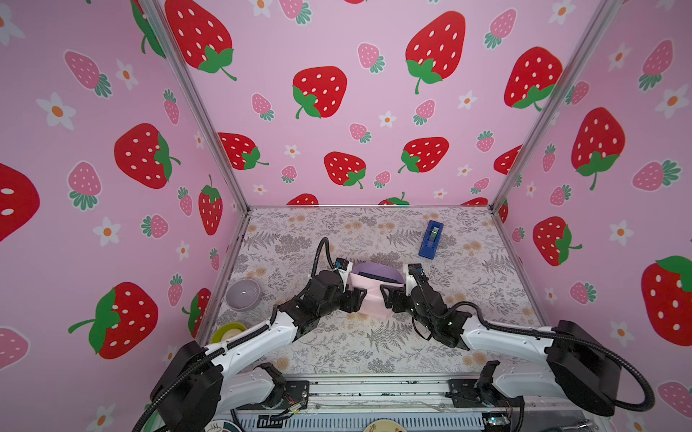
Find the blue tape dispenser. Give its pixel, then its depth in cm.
(430, 240), 104.5 cm
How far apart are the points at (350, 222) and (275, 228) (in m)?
0.329
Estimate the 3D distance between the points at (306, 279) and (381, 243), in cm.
34.1
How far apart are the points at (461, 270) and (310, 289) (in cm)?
65.3
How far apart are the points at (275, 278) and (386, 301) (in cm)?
45.9
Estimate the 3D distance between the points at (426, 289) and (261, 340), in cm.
39.2
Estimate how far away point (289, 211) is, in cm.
122.8
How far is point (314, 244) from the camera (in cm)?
110.8
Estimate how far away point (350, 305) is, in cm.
72.8
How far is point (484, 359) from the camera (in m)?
0.818
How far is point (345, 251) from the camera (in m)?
1.083
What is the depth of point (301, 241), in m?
1.119
